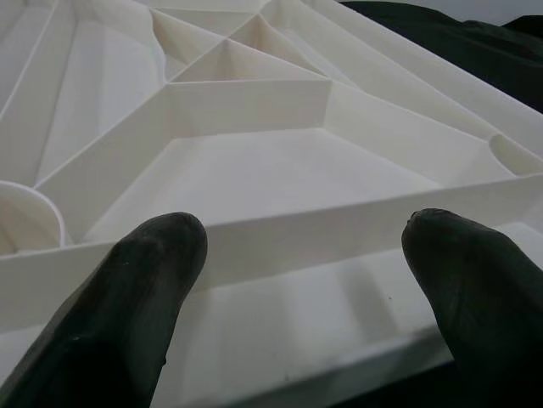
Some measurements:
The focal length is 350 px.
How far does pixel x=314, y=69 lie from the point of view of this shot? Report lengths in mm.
Approximately 255 mm.
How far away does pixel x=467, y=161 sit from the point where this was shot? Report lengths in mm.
Approximately 185 mm.
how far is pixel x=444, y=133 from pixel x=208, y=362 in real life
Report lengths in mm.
Approximately 168 mm.
